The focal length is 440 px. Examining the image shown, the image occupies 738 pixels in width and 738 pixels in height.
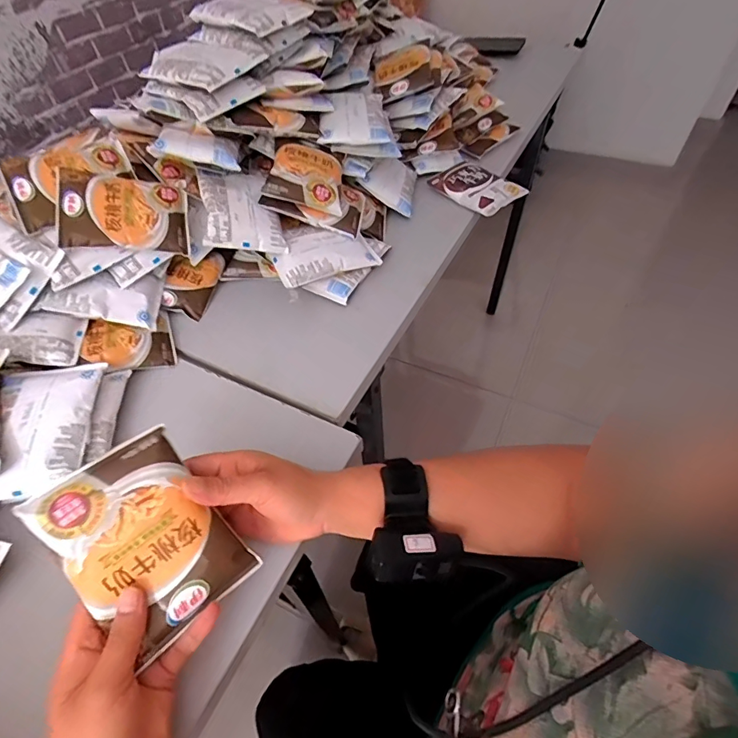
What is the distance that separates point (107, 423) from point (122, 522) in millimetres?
174

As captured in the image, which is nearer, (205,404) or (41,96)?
(205,404)

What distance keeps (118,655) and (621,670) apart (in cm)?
28.0

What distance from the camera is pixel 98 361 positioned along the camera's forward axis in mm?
471

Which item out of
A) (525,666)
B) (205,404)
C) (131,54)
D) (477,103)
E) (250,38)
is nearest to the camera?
(525,666)

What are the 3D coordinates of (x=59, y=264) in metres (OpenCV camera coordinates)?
(-0.332, -0.112, 0.474)

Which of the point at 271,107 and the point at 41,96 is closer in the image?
the point at 271,107

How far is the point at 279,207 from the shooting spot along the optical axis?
0.548m

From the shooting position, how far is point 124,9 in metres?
1.087

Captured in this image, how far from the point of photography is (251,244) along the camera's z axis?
0.528m

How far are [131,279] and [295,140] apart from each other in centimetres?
27.9

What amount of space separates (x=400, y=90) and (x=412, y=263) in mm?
298

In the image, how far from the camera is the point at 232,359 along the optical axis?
0.517m

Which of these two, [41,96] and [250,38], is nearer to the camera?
[250,38]

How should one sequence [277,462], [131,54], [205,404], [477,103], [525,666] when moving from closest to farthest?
1. [525,666]
2. [277,462]
3. [205,404]
4. [477,103]
5. [131,54]

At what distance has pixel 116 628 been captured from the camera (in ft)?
0.899

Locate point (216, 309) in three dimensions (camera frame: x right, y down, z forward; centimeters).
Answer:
(-19.6, -7.7, 56.7)

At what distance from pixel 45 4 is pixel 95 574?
4.015ft

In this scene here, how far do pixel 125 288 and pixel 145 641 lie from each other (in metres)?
0.379

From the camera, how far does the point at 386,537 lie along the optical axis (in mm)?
331

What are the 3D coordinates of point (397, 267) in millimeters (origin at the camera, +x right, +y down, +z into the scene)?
(38, -136, 593)

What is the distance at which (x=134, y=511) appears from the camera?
0.299 meters

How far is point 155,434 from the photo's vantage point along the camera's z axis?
12.79 inches
